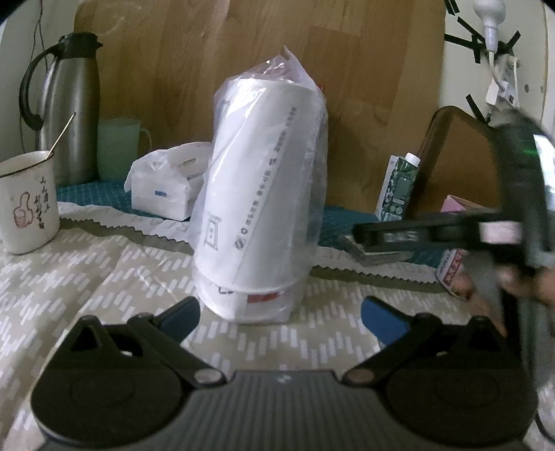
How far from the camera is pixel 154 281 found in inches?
7.11

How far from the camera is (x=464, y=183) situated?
43.1cm

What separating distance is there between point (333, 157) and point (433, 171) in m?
0.21

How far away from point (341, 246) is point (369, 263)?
1.69 inches

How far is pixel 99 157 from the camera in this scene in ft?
1.08

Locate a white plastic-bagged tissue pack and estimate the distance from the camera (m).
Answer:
[163, 187], 0.254 m

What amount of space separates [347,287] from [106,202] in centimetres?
30.1

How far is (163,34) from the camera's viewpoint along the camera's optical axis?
0.32 metres

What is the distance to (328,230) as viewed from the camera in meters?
0.33

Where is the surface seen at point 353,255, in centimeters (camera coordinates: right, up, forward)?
(7.6, -1.9, 27.5)

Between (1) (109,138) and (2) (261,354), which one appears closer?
(2) (261,354)

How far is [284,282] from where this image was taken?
161 mm

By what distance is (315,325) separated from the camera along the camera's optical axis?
0.18m

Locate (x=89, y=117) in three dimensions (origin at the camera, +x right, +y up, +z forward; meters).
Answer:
(-0.317, 0.196, 0.294)

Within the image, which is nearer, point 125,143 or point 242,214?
point 242,214

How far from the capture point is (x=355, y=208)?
0.48m

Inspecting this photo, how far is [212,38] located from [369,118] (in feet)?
1.03

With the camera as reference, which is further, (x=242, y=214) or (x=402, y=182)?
(x=402, y=182)
